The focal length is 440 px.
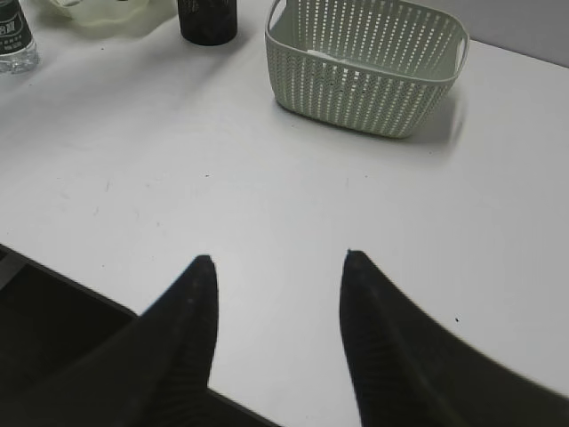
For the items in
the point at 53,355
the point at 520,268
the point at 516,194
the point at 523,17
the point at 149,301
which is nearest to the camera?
the point at 149,301

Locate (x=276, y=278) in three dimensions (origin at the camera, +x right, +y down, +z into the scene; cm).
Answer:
(-0.8, 7.0, 37.5)

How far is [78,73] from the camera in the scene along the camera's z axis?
528 millimetres

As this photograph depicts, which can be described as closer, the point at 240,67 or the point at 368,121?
the point at 368,121

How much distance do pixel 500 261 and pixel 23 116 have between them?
50.7 centimetres

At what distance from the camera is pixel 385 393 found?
83 mm

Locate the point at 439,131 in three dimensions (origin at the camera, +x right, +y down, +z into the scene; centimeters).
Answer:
(17.8, -7.7, 50.8)

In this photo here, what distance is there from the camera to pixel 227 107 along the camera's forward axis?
0.509 meters

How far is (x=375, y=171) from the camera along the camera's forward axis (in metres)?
0.461

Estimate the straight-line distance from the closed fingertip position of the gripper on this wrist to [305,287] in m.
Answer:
0.256

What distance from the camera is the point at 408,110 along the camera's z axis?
1.474 ft

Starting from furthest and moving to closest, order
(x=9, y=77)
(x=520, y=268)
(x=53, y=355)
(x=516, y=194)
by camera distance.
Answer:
(x=53, y=355)
(x=9, y=77)
(x=516, y=194)
(x=520, y=268)

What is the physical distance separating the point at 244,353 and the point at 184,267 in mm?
91

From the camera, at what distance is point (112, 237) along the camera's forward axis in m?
0.391

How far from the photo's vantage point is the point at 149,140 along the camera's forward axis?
1.534 feet

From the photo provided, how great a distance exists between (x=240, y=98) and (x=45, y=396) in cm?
48.3

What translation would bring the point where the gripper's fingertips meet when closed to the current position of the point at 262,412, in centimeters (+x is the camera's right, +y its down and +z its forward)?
(-1.6, 12.6, 19.0)

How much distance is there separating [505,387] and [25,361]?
48.31 inches

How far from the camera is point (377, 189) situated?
446mm

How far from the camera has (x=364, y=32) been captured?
0.546m

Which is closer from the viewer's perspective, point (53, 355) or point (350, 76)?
point (350, 76)

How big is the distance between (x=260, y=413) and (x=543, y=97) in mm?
510

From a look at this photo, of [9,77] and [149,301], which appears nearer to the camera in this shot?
[149,301]

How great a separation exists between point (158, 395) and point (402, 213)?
1.270ft

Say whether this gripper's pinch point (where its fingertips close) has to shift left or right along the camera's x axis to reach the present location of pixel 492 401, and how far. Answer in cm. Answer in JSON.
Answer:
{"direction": "right", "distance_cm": 2.9}

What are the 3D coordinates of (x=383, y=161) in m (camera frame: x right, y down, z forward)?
(0.105, -0.039, 0.471)

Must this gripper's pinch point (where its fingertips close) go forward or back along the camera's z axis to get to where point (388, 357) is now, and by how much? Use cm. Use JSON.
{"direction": "back", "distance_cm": 4.0}
